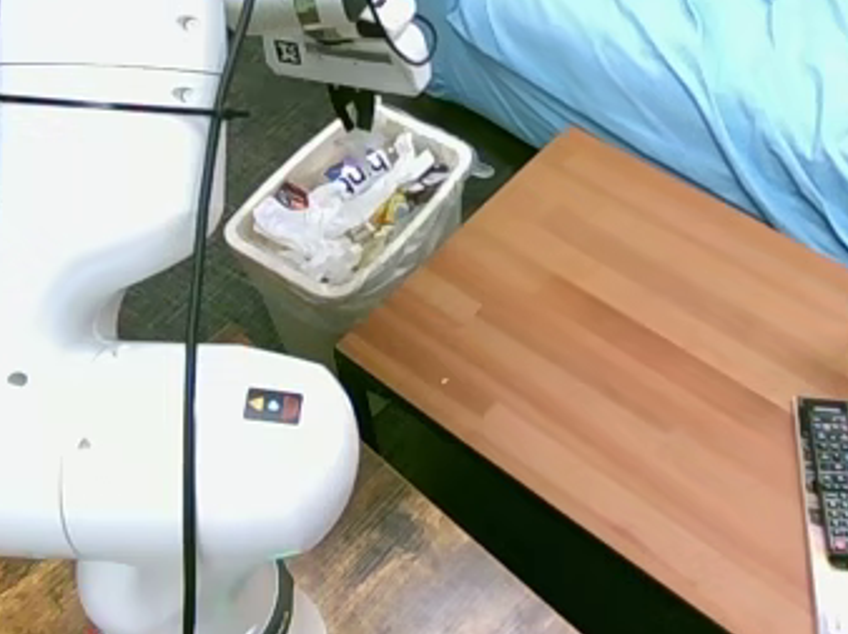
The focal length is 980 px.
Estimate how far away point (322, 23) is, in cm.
95.4
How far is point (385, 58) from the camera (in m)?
1.090
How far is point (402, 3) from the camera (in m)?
1.076
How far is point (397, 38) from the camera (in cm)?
106.9
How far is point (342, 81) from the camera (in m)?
1.133
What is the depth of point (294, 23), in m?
0.947
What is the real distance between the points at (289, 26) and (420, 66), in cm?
18.8
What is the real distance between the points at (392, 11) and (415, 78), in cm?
7.9
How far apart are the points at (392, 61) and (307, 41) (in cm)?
10.9
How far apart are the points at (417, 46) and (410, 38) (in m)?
0.014
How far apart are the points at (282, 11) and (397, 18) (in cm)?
15.9
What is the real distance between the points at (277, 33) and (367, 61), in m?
0.159
